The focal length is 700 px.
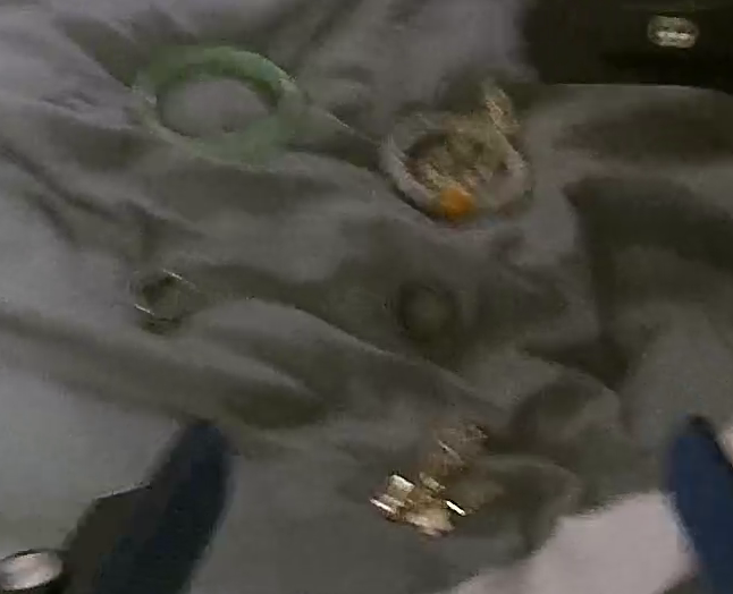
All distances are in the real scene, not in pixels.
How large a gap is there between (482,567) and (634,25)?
152mm

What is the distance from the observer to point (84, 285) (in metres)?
0.234

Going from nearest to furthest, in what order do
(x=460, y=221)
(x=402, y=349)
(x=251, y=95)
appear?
(x=402, y=349) < (x=460, y=221) < (x=251, y=95)

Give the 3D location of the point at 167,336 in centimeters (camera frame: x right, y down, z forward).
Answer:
(-6.6, 1.3, 22.7)

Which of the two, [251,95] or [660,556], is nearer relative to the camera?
[660,556]

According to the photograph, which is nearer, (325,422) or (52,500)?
(52,500)

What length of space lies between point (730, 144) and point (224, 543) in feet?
0.998

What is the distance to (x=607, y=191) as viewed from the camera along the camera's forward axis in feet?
0.892

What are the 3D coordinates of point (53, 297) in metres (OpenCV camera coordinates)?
(-0.108, 0.001, 0.225)

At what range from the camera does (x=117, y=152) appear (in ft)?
0.858

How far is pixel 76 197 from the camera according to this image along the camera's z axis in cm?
25.2

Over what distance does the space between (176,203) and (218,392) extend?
8.0 centimetres

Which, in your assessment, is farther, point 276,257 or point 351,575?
point 276,257

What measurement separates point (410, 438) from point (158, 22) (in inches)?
9.49

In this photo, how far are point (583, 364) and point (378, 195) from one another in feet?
0.332

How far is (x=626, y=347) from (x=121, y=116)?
0.233m

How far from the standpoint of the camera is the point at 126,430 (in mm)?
202

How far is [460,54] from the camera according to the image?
338 mm

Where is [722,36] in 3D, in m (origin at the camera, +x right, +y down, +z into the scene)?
(0.052, -0.038, 0.088)

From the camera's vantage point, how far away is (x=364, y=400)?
22.3 centimetres

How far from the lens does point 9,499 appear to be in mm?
180

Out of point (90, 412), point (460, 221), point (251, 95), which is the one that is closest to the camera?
point (90, 412)

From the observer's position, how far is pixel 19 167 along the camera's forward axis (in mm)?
254
